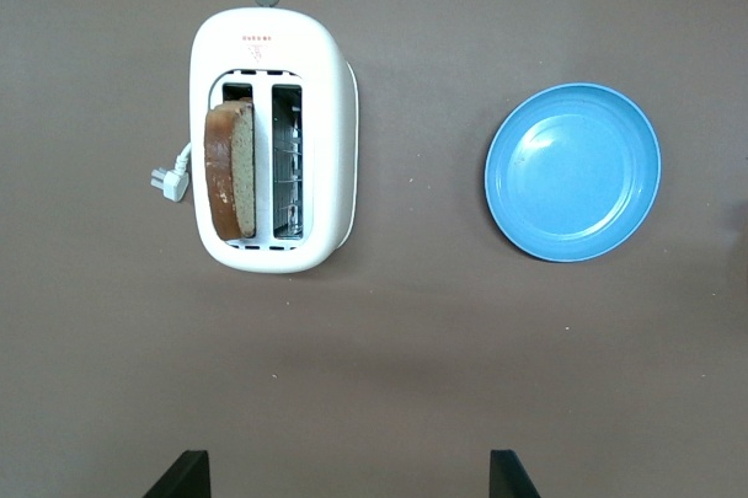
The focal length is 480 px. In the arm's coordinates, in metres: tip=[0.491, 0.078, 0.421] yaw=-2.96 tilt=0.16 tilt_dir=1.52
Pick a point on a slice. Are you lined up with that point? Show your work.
Slice: pixel (228, 146)
Spot straight below the gripper: (386, 246)
Offset right in the picture: about -0.103 m
Offset up in the picture: about 0.113 m
Picture right, in the arm's axes = (cos(yaw), sin(yaw)) = (cos(-2.96), sin(-2.96)) = (-0.984, -0.181)
Picture up, in the arm's axes = (-sin(yaw), cos(yaw)) = (0.181, -0.984)
Move = offset right * picture right + offset up * picture up = -0.103 * (-0.984, -0.181) + 0.113 * (0.181, -0.984) = (0.122, -0.093) m
Goal = tip + move = (0.491, 0.078) + (0.122, -0.093) = (0.613, -0.015) m
Distance to move = sqrt(0.122^2 + (-0.093)^2) = 0.153 m
Lined up (within 0.02 m)? 0.153 >= 0.02, so no
